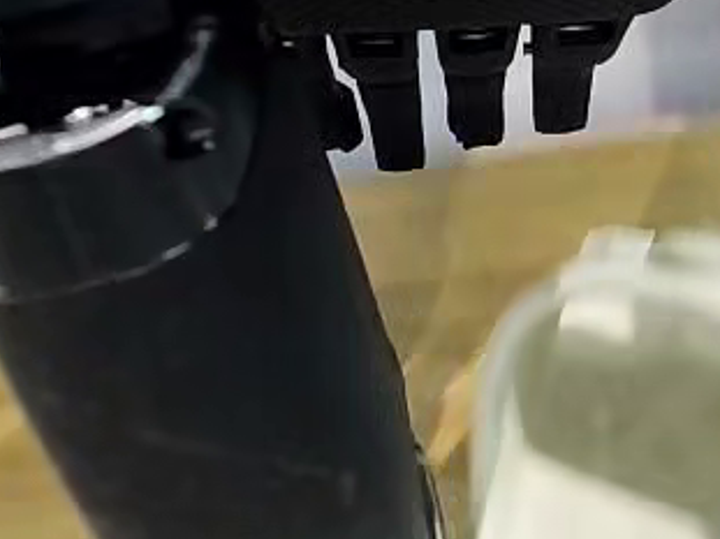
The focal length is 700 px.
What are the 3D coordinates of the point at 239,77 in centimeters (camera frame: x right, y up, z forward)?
(-1.0, 1.7, 6.0)

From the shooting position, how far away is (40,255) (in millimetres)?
57

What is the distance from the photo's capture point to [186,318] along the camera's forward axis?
0.204 ft

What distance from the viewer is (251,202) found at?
6.2 cm

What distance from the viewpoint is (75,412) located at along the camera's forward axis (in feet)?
0.216

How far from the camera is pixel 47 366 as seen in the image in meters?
0.063

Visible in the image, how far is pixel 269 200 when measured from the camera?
63 millimetres

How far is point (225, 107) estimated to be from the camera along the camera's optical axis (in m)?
0.059

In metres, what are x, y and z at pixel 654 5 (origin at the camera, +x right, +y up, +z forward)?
(0.033, 0.030, 0.075)

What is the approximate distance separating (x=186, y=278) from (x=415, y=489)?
0.143 ft

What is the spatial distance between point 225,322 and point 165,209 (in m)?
0.012

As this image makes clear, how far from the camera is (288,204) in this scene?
0.065 m

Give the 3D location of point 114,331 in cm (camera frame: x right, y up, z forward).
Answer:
(-2.0, -0.5, 6.1)

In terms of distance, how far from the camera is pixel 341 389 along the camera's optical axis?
0.074 metres

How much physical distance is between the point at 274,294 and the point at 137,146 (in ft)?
0.061
